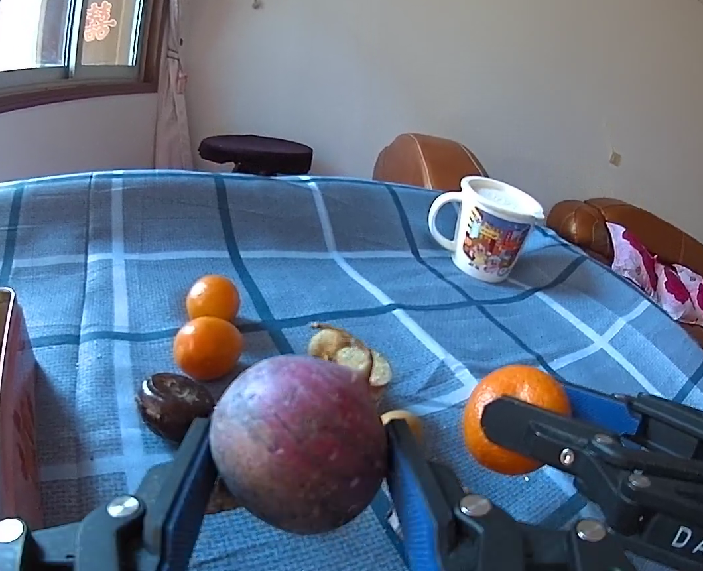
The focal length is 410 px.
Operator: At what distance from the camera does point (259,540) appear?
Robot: 0.138 metres
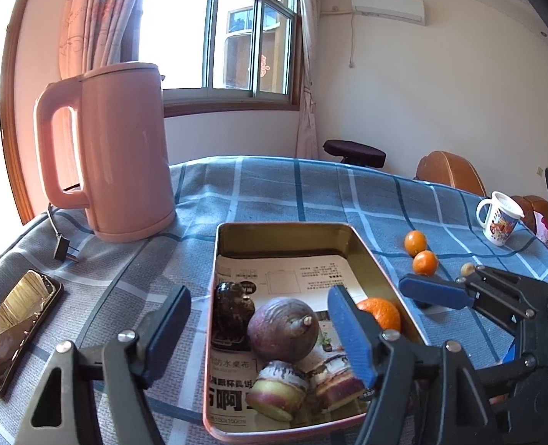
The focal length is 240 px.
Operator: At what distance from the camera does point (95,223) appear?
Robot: 0.249 metres
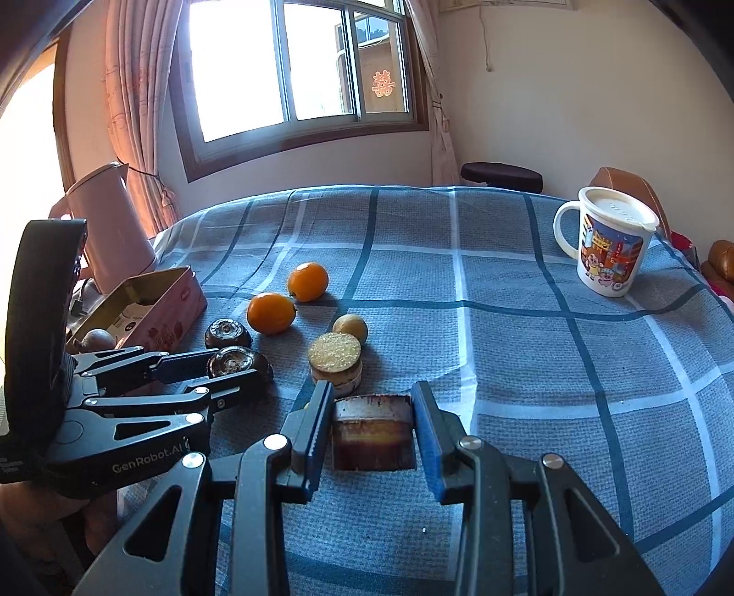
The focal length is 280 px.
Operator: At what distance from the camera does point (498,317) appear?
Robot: 0.218 metres
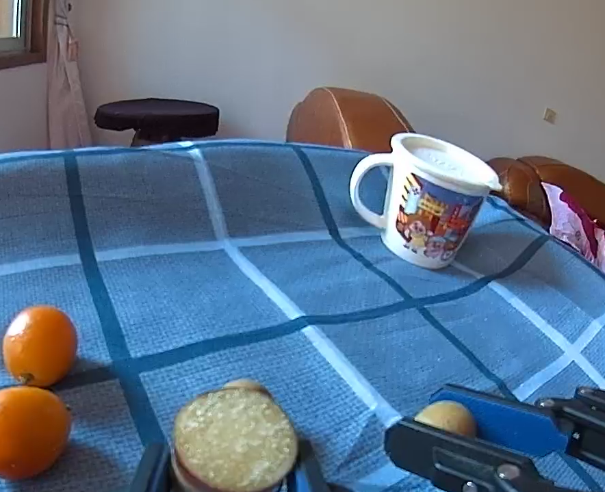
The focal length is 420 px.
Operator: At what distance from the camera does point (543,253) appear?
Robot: 0.371 metres
